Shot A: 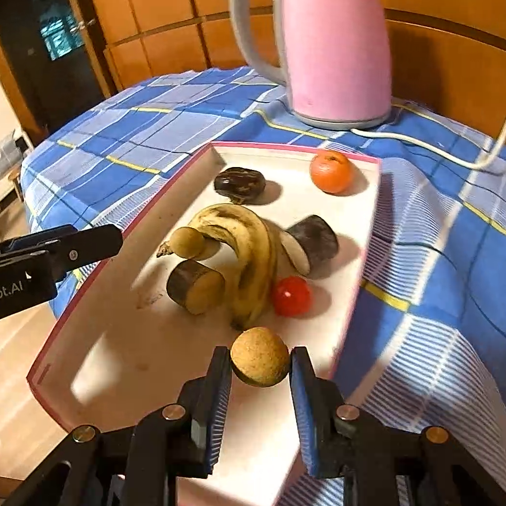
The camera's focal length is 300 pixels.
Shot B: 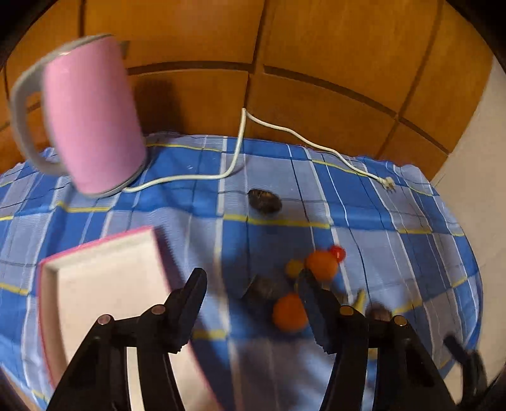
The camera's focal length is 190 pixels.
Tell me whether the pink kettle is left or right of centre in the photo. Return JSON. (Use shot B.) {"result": "left"}
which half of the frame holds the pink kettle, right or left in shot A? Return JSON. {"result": "right"}
